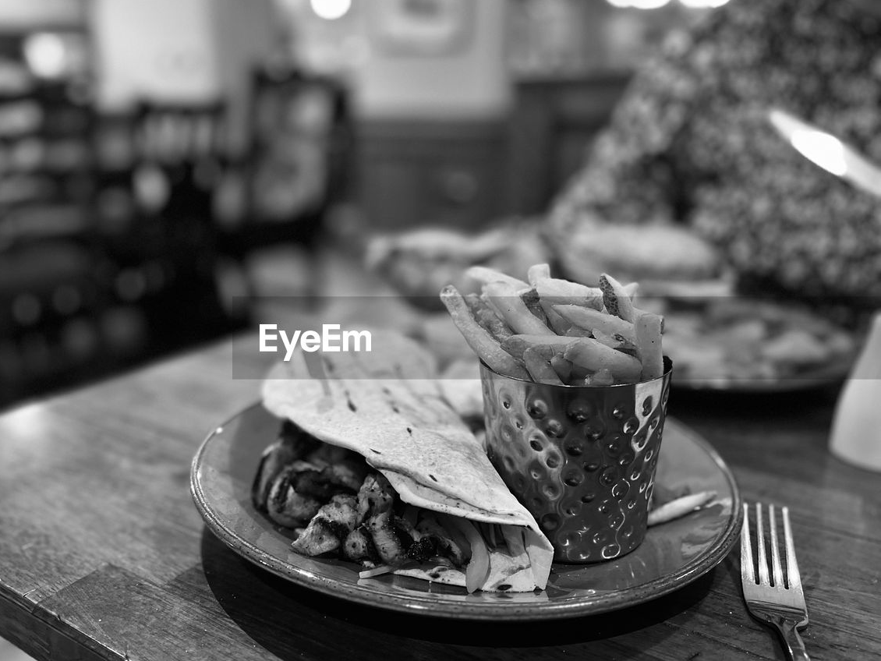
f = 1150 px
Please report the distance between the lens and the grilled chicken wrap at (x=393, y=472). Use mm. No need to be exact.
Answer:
508
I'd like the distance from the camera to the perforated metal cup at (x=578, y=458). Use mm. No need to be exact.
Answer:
502
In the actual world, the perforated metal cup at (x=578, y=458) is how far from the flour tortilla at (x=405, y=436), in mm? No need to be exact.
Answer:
81
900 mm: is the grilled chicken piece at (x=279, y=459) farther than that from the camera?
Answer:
No.
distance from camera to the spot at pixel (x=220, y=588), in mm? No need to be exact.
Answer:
551
